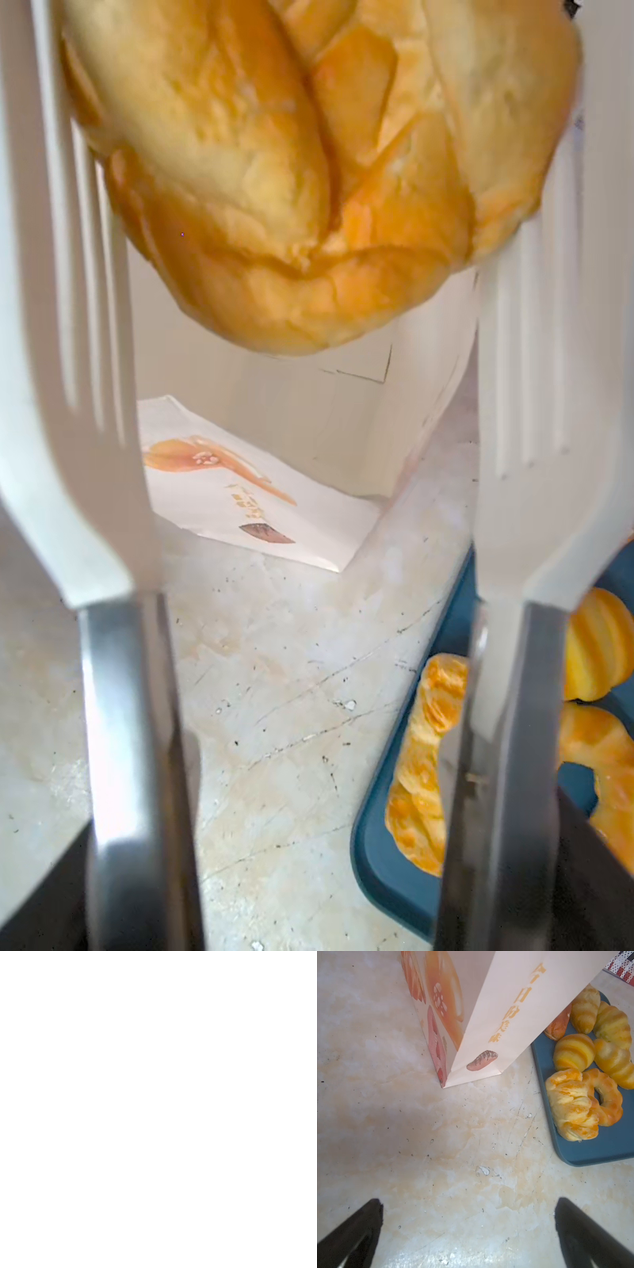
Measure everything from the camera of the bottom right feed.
Q1. Farther one, the dark-blue tray at (609,1143) or the surface at (401,1057)? Reply in plain English.
A1. The dark-blue tray at (609,1143) is further.

Q2. is the flaky pastry at (570,1104) more distant from the lens than the surface at (421,1150)
A2. yes

Q3. Of the surface at (453,973) and the beige tabletop at (348,1115), which sits deeper in the scene? Reply in plain English.
A3. The farther one is the beige tabletop at (348,1115).

Q4. What's the extra depth of the surface at (392,995) beyond the surface at (422,1219)? A rough figure will do. Reply in plain English.
A4. The surface at (392,995) sits 6 centimetres further back.

